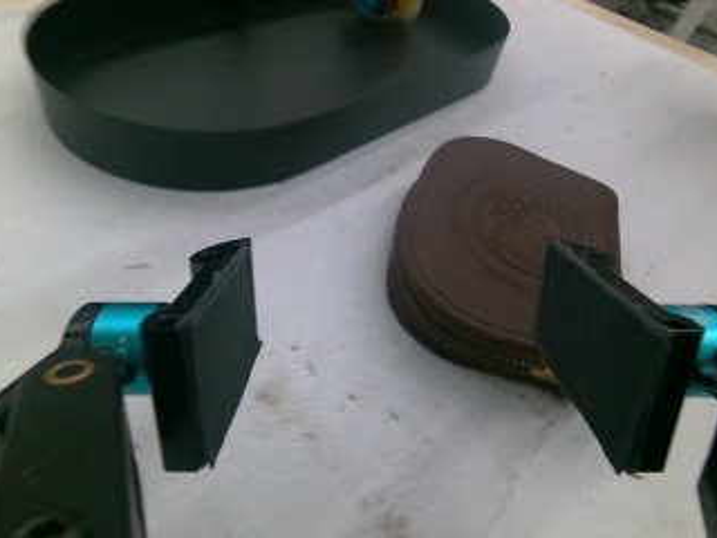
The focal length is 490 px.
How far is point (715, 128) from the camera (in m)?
0.334
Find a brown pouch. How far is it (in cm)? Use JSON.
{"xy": [494, 200], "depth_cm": 19.0}
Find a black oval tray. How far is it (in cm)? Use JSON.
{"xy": [207, 95], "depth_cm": 25.6}
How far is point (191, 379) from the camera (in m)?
0.074
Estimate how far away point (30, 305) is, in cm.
15.8
